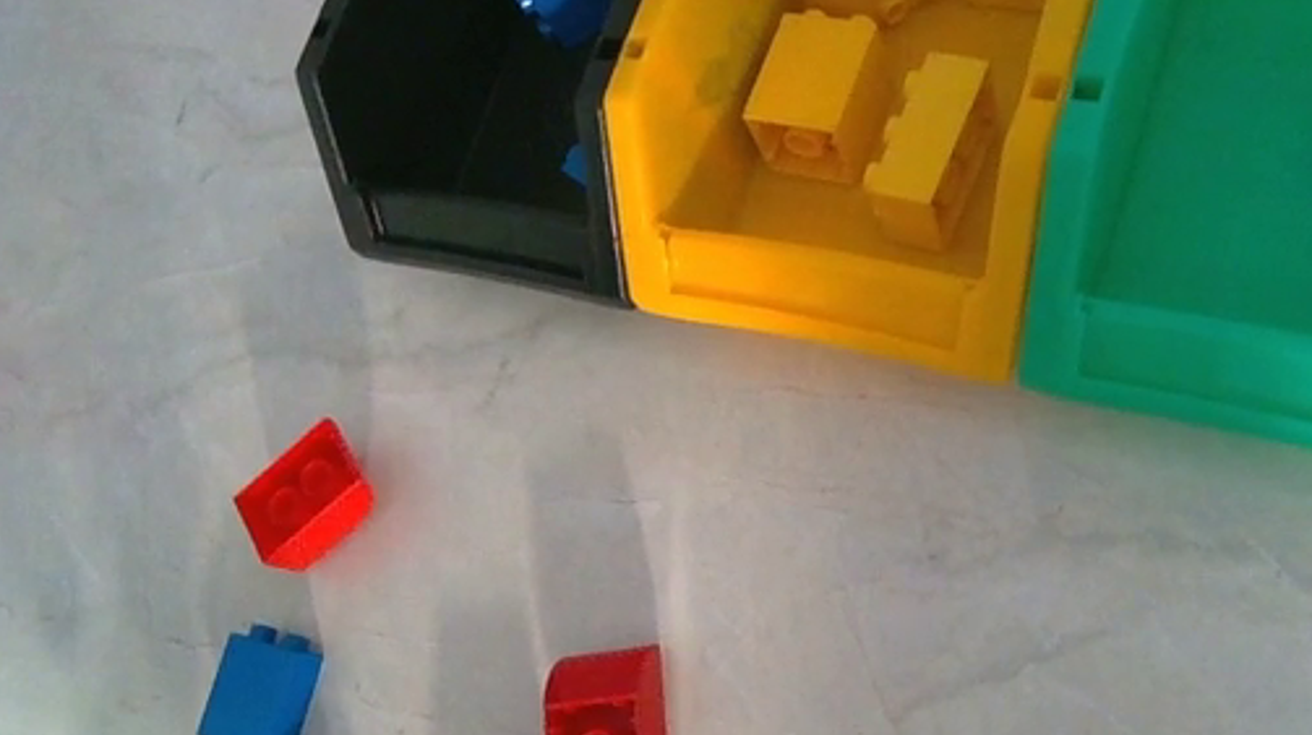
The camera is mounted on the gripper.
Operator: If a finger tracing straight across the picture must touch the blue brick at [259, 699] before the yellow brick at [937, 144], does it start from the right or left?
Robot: Left
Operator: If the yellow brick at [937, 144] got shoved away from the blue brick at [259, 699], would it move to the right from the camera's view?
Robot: Yes
